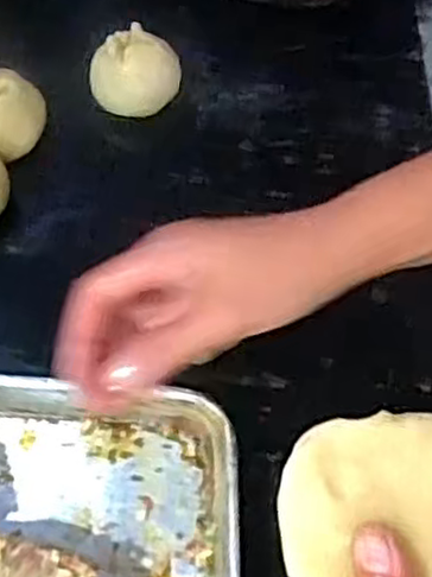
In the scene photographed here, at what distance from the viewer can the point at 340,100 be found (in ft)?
2.273

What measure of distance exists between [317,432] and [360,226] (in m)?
0.091

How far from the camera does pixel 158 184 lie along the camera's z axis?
643 mm

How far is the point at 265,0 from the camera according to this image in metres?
0.723

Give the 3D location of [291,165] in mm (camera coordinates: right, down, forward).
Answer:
(63, -104, 660)

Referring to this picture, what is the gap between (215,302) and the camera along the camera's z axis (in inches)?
13.92

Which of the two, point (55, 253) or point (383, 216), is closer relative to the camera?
point (383, 216)

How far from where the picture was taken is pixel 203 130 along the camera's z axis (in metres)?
0.669

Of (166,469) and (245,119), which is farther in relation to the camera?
(245,119)

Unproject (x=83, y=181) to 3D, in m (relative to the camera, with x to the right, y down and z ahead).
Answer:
(-0.109, -0.088, 0.634)

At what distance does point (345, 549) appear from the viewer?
34.2 cm

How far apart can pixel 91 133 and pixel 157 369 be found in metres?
0.348

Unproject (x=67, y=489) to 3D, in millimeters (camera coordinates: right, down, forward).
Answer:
(-99, 131, 534)

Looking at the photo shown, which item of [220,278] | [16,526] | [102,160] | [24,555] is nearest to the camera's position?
[220,278]

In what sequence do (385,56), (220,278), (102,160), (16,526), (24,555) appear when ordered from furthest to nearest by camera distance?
(385,56)
(102,160)
(16,526)
(24,555)
(220,278)

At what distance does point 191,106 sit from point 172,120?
23 millimetres

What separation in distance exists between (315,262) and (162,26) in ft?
1.400

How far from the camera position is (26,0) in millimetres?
726

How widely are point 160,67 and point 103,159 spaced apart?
90mm

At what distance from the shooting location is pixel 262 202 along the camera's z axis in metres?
0.645

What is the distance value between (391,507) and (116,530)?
228 millimetres

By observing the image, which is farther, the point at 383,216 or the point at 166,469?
the point at 166,469

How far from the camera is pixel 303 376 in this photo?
580mm
